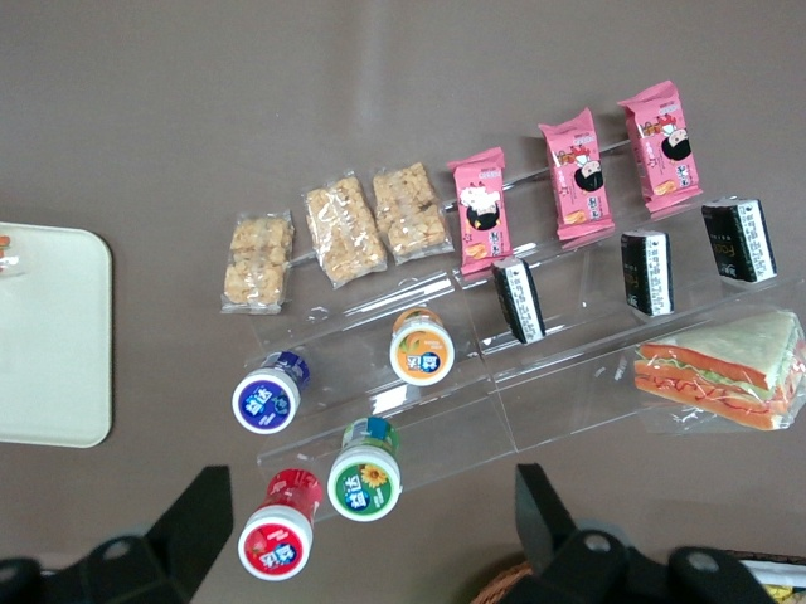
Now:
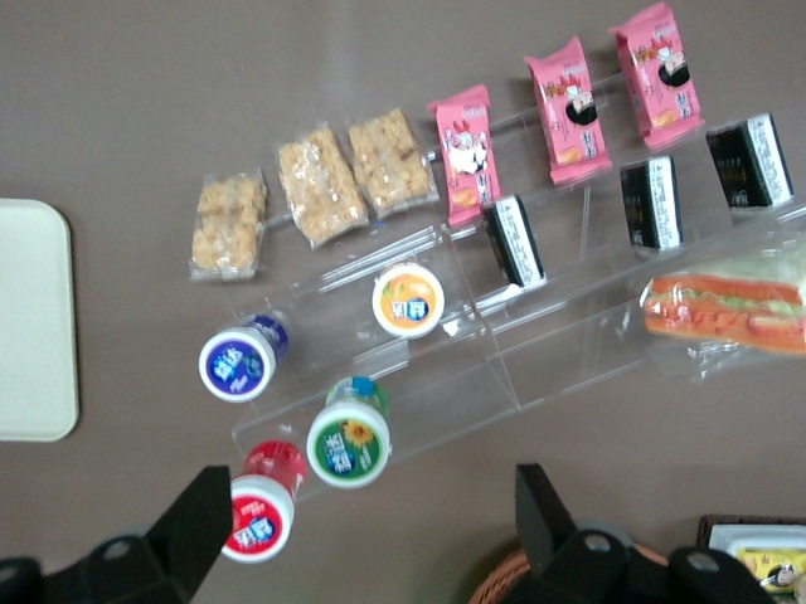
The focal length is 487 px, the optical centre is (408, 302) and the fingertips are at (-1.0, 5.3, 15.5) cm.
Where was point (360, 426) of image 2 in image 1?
[375, 470]
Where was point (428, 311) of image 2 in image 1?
[440, 364]
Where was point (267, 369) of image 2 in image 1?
[293, 407]
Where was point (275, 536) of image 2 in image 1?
[296, 560]
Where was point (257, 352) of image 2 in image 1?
[285, 393]
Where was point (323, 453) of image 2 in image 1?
[341, 492]
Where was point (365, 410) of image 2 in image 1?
[380, 456]
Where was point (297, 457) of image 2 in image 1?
[315, 485]
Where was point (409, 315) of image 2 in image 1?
[423, 367]
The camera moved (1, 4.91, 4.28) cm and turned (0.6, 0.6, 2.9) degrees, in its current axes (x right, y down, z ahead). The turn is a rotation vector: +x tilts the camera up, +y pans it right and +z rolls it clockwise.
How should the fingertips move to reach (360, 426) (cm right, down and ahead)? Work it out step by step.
Match in image 1: (375, 470)
Lens distortion: small
Corrected for the turn = (375, 470) rotated by (-0.6, -0.6, -2.9) degrees = (378, 477)
Shift in y = 477 - 426 = 51 px
Pixels from centre = 477 - 302 = 175 px
Depth = (focal length × move down - pixels from centre × move ahead) / shift = (487 × 4.91 - 175 × 4.28) / 51 = (2391.17 - 749) / 51 = 1642.17 / 51 = 32.2 cm
Right of the camera = (x - centre x) × depth / focal length = (360 - 408) × 32.2 / 487 = -3.2 cm
Down from the camera = (y - centre y) × depth / focal length = (426 - 302) × 32.2 / 487 = 8.2 cm
Offset = (right, down, depth) - fingertips = (-3.2, 8.2, 32.2) - (-1.0, 5.3, 15.5) = (-2.2, 2.9, 16.7) cm
Would the fingertips close on that exact spot? no
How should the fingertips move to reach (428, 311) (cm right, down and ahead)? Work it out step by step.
Match in image 1: (440, 364)
Lens distortion: small
Corrected for the turn = (440, 364) rotated by (-0.6, -0.6, -2.9) degrees = (438, 368)
Shift in y = 368 - 311 = 57 px
Pixels from centre = 368 - 302 = 66 px
Depth = (focal length × move down - pixels from centre × move ahead) / shift = (487 × 4.91 - 66 × 4.28) / 57 = (2391.17 - 282.48) / 57 = 2108.69 / 57 = 37.0 cm
Right of the camera = (x - centre x) × depth / focal length = (428 - 408) × 37.0 / 487 = 1.5 cm
Down from the camera = (y - centre y) × depth / focal length = (311 - 302) × 37.0 / 487 = 0.7 cm
Offset = (right, down, depth) - fingertips = (1.5, 0.7, 37.0) - (-1.0, 5.3, 15.5) = (2.5, -4.6, 21.5) cm
Would the fingertips close on that exact spot? no
